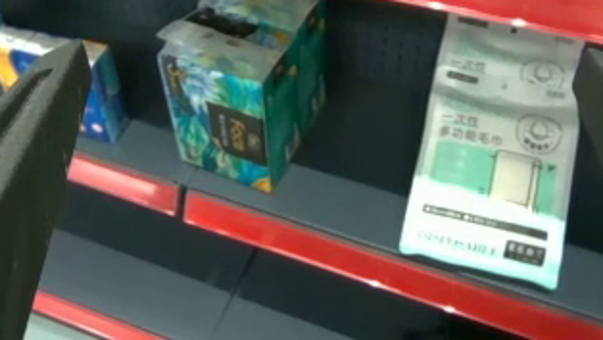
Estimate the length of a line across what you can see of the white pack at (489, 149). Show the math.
Physical size ≈ 16.5 cm
Opposite edges: (424, 135), (572, 167)
Size in the image = √((572 − 424)² + (167 − 135)²) = 151 px
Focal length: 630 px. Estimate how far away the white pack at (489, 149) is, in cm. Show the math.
Distance from the camera = focal length × physical size / size in the image = 630 × 16.5 / 151 = 68.8 cm
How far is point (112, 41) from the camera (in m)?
0.95
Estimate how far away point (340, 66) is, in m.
0.89
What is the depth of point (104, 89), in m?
0.77
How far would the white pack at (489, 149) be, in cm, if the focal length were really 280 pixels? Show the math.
Distance from the camera = focal length × physical size / size in the image = 280 × 16.5 / 151 = 30.6 cm
